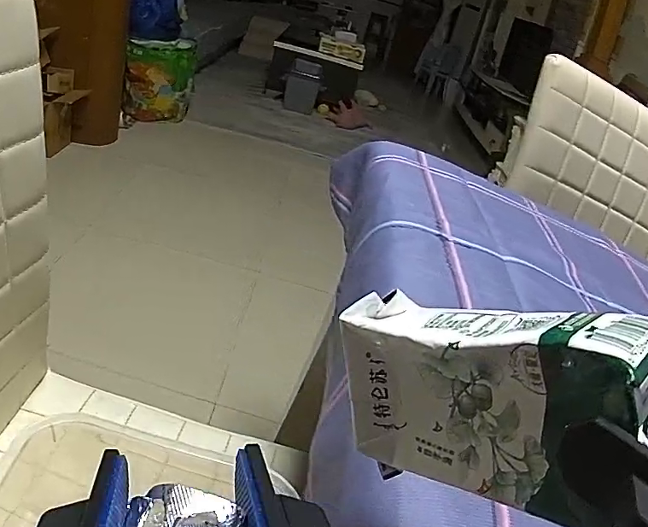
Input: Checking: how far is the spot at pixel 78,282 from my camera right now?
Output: Roughly 140.9 cm from the viewpoint.
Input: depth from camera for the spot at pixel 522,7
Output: 426.9 cm, roughly.
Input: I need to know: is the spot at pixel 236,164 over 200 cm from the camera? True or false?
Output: True.
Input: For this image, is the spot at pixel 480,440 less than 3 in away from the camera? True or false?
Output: False.
